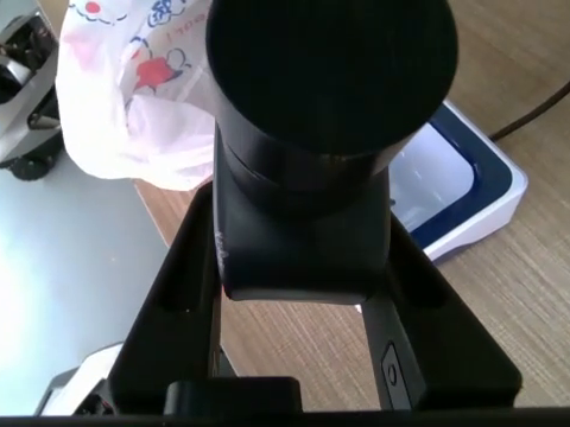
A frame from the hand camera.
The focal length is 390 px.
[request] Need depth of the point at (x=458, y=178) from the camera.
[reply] About 0.231 metres.
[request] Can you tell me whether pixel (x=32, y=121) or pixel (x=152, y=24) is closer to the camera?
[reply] Pixel (x=152, y=24).
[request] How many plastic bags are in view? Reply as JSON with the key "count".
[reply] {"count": 1}
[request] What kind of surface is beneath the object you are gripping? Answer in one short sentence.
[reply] It is a brown surface with a wood-grain look.
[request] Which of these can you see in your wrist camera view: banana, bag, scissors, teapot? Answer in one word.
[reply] Bag
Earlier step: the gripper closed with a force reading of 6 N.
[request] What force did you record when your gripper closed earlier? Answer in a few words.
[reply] 6 N
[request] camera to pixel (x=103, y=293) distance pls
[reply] About 1.148 metres.
